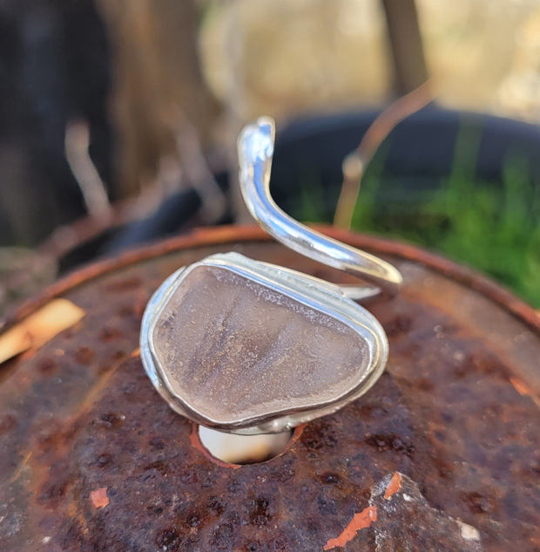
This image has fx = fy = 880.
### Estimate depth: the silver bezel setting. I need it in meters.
0.082

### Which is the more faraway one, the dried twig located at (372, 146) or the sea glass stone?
dried twig

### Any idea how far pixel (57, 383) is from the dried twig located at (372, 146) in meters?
0.110

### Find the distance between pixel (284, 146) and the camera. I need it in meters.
0.203

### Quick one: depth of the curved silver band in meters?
0.085

